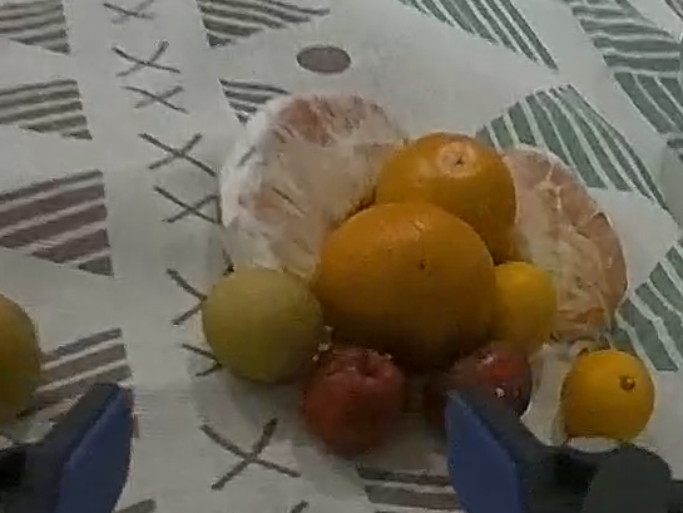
Query: If the aim is to nudge the small red fruit near x=356, y=388 so it ends up further from the small yellow fruit near x=607, y=394, should the gripper contact the small red fruit near x=356, y=388 on its left or right side from the camera's perspective?
Result: right
Query: Viewing this photo the right way up, on which side of the small red fruit near x=356, y=388 does the small yellow fruit near x=607, y=394 appear: left or right?
Result: right
